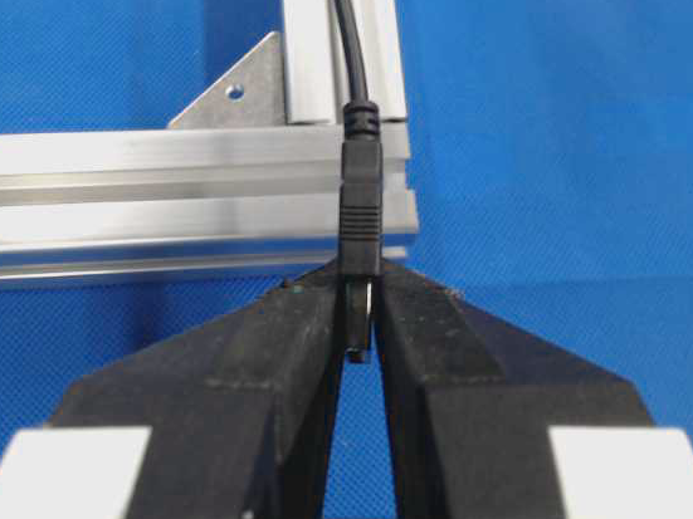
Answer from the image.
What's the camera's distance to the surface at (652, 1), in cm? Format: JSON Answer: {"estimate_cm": 25.0}
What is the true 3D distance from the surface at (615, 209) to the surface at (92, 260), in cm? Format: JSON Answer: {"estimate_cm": 14.0}
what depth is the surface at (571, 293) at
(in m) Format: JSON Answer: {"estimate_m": 0.214}
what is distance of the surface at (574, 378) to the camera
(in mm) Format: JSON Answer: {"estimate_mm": 77}
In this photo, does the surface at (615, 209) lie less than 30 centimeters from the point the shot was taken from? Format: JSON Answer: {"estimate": true}
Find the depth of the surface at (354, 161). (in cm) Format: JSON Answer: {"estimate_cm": 14.5}
